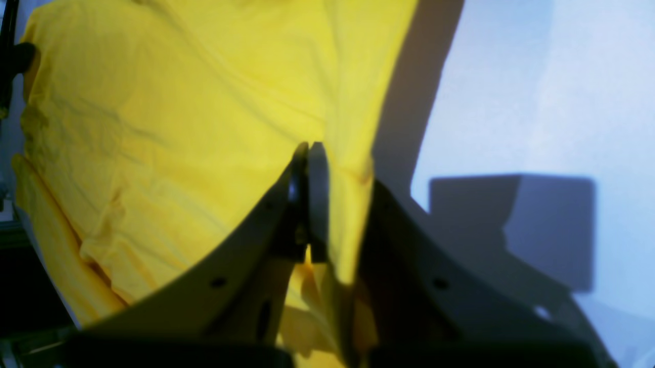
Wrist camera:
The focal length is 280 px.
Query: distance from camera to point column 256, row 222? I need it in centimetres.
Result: 7.8 centimetres
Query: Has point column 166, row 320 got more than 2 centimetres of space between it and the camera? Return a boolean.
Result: true
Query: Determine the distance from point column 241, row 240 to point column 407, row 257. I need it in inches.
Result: 1.6 inches
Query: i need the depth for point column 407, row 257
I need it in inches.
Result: 2.6 inches
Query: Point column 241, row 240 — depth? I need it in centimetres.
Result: 7.1 centimetres
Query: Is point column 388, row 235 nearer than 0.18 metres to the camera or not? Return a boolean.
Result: true
